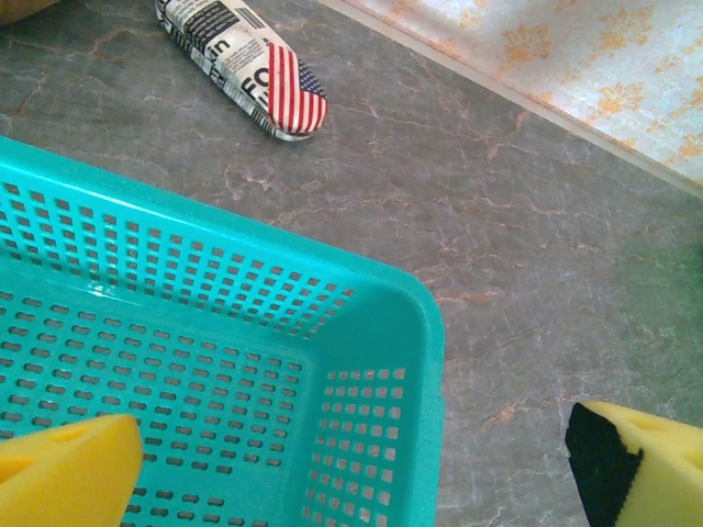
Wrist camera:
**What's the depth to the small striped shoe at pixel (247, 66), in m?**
The camera is 0.326m from the small striped shoe at pixel (247, 66).

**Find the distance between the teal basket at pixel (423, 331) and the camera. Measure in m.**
The depth is 0.232m.

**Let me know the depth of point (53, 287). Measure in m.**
I'd say 0.260m.

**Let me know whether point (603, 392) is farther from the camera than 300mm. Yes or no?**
Yes.

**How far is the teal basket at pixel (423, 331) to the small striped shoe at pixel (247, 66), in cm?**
Estimated: 23.9cm.

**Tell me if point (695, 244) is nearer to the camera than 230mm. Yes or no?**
No.

